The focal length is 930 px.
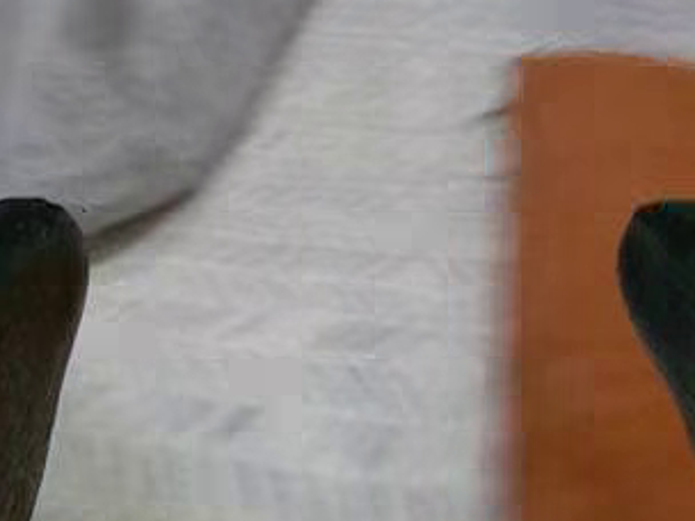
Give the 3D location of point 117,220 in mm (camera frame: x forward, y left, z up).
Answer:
(597, 151, 26)

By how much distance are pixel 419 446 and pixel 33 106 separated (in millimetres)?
401

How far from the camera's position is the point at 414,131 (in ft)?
2.35

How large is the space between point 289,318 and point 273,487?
11.7cm

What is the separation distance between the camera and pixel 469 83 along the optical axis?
0.77m

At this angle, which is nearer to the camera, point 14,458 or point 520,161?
point 14,458

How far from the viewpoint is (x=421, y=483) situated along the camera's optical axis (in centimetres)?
46.9

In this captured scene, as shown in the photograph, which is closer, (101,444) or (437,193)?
(101,444)

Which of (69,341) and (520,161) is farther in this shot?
(520,161)

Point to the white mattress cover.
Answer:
(348,291)

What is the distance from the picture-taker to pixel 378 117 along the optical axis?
28.80 inches

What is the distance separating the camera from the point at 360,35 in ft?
2.75

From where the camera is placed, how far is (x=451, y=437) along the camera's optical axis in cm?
49.0

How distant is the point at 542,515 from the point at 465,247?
0.892 feet

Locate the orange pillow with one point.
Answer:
(588,314)

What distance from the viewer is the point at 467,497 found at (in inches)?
18.27

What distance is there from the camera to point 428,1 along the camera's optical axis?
2.906ft

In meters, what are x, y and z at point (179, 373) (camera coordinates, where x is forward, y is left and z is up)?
(0.521, 0.095, -0.063)

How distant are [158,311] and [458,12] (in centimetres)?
46.5
